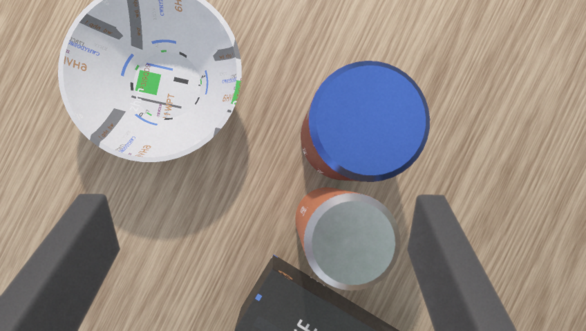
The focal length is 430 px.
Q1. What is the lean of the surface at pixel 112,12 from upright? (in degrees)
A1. 33 degrees.

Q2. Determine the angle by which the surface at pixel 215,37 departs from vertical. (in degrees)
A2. 35 degrees.

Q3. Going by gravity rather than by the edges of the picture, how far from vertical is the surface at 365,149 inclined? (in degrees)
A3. 90 degrees.

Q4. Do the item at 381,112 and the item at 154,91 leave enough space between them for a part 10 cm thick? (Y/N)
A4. N.

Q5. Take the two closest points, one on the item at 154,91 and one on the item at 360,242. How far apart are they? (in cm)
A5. 8 cm.

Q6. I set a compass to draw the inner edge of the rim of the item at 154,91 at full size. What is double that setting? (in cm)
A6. 12 cm.

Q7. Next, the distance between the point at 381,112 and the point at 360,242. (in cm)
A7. 8 cm.

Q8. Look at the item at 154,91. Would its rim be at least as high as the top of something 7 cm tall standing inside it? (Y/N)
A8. N.

